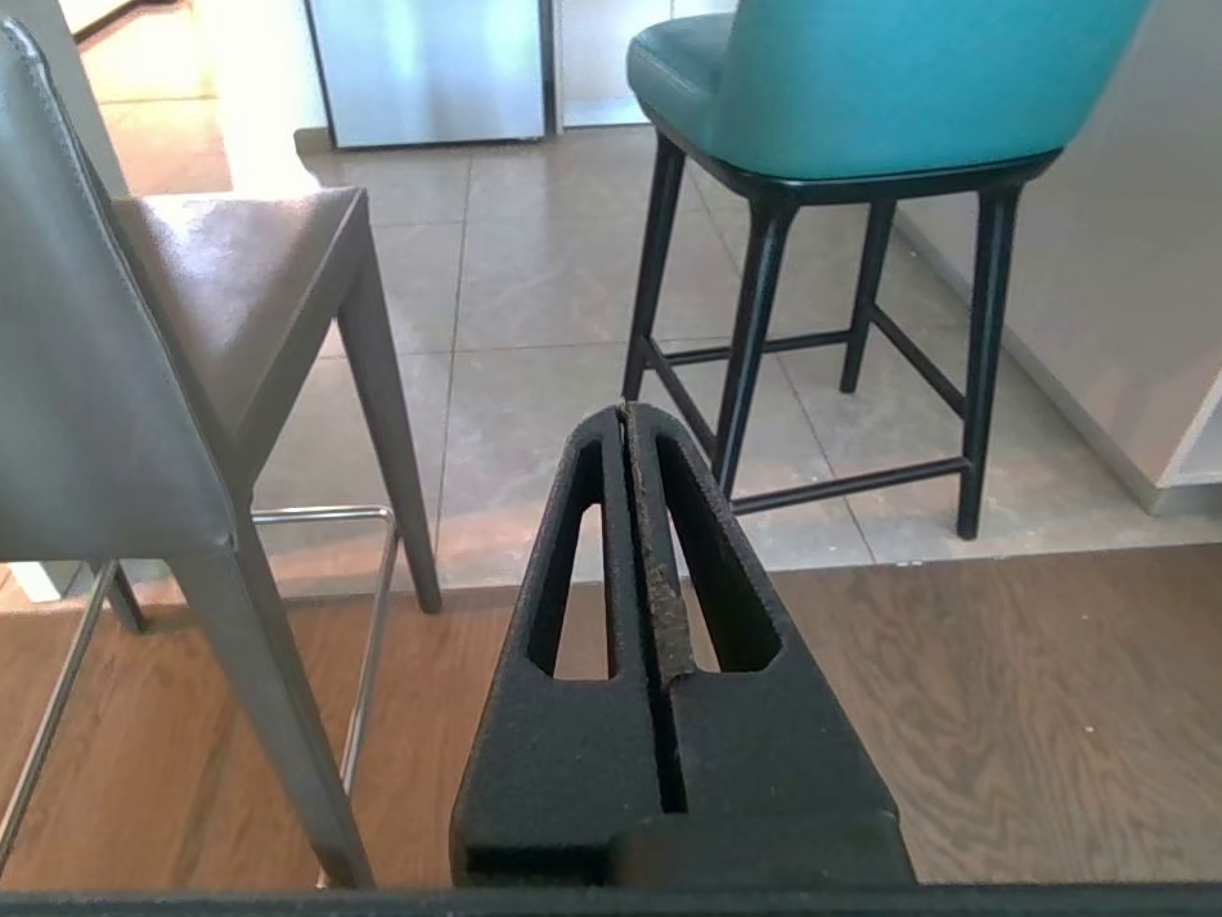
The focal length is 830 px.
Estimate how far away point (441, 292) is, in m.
1.784
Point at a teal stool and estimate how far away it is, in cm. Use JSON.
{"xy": [876, 98], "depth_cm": 72.0}
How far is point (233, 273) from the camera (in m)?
0.613
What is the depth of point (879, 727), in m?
0.950
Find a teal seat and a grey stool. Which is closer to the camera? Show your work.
Teal seat: pixel (825, 85), depth ≈ 71.1 cm
Grey stool: pixel (23, 346), depth ≈ 35.7 cm
Compare the depths: 35.7 < 71.1
Answer: grey stool
